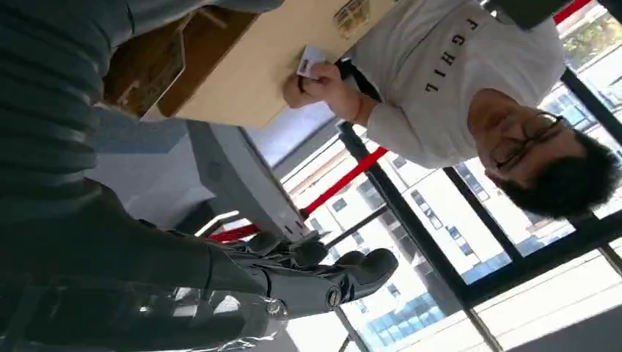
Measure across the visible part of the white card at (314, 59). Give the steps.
Physical size: about 5.8 cm
Opposite edges: (307, 77), (318, 49)
Size in pixels = sqrt((318 - 307)^2 + (77 - 49)^2) = 30 px
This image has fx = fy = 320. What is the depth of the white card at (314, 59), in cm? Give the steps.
Distance from the camera = focal length * physical size / size in pixels = 320 * 5.8 / 30 = 61.9 cm
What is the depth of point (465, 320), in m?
3.409
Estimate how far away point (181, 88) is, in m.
0.260
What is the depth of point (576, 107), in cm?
281.5
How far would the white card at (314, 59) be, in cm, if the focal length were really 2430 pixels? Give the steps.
Distance from the camera = focal length * physical size / size in pixels = 2430 * 5.8 / 30 = 469.8 cm
